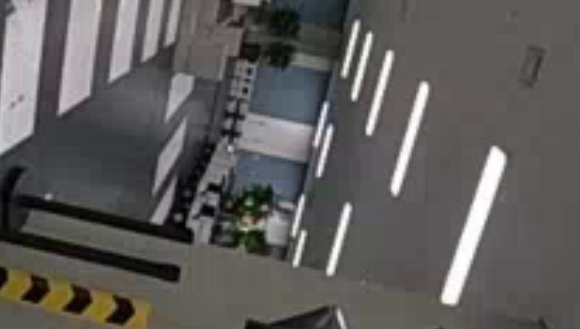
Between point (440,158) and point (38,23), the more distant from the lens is point (440,158).
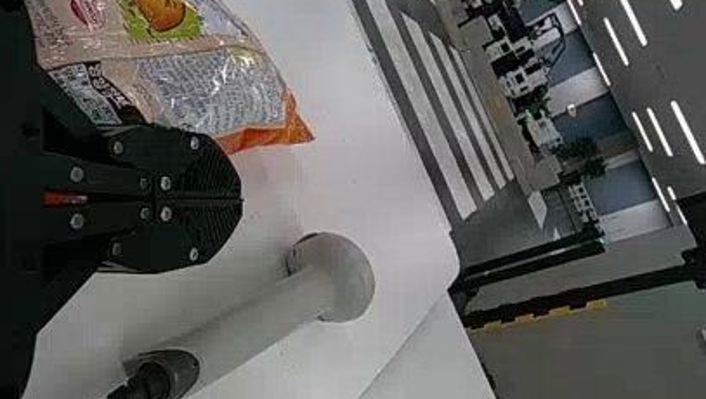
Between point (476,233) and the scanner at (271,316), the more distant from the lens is point (476,233).
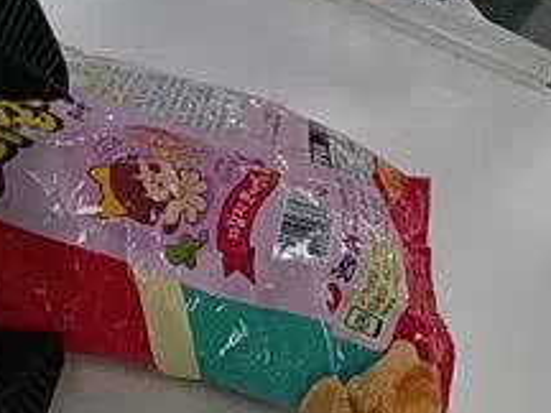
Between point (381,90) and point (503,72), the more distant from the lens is point (503,72).
